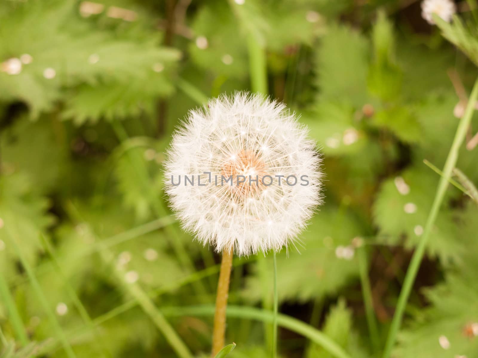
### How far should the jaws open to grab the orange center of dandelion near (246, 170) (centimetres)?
1.2 centimetres

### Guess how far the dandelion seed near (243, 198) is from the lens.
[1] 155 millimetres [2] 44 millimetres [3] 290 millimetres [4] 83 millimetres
1

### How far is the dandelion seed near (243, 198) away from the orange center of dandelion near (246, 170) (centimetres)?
0.8 centimetres

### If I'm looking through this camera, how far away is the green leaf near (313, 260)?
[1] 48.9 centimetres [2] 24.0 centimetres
2

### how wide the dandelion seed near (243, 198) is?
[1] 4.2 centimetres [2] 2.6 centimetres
1

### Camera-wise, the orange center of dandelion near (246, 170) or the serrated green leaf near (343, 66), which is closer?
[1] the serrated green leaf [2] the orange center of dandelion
2

